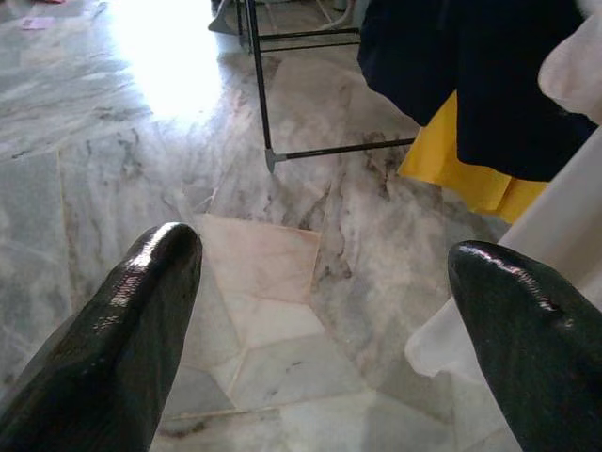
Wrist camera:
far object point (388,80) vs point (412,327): Point (412,327).
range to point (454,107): 64.4 centimeters.
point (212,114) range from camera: 123.5 centimeters.
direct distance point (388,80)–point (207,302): 56.2 centimeters.
